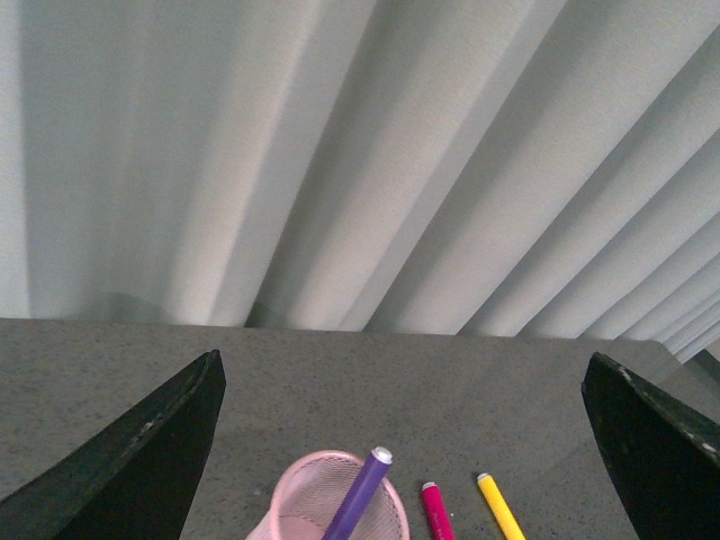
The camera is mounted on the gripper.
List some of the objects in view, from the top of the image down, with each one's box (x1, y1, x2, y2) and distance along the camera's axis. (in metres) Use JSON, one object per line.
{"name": "white curtain", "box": [0, 0, 720, 361], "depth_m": 0.487}
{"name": "purple marker", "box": [322, 447, 393, 540], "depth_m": 0.286}
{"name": "yellow marker", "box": [477, 474, 525, 540], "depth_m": 0.460}
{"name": "red marker", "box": [422, 482, 454, 540], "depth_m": 0.402}

